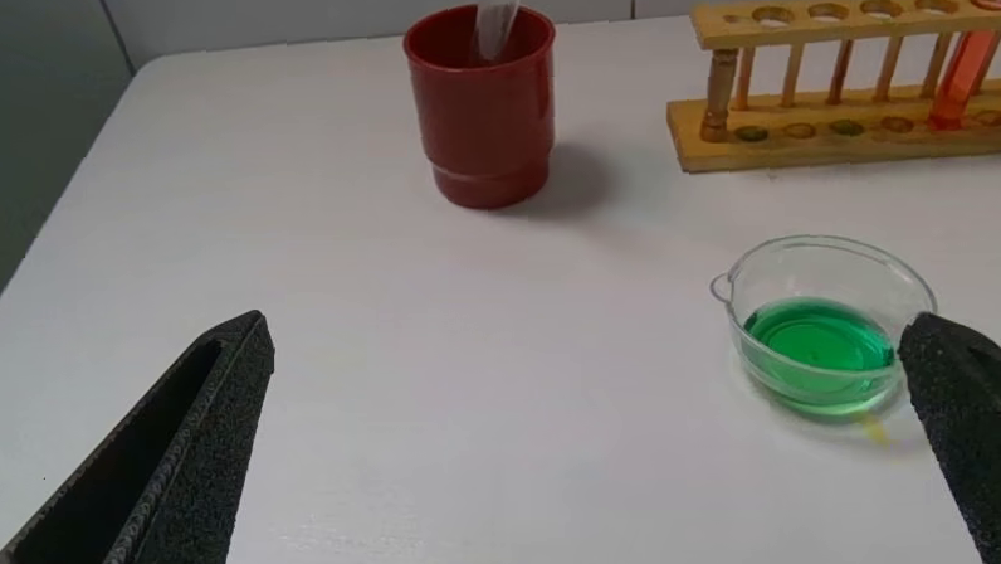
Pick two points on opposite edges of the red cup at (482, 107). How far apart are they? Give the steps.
Real size ~ 7.4 cm
Opposite edges: (416, 107), (552, 107)
Apparent size = 552 - 416 = 136 px
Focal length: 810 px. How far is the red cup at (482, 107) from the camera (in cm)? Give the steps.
Depth = focal length * real size / apparent size = 810 * 7.4 / 136 = 44.1 cm
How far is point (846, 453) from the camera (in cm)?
34.2
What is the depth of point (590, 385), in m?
0.376
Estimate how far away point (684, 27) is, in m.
0.617
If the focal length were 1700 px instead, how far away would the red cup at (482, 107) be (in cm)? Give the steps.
Depth = focal length * real size / apparent size = 1700 * 7.4 / 136 = 92.5 cm
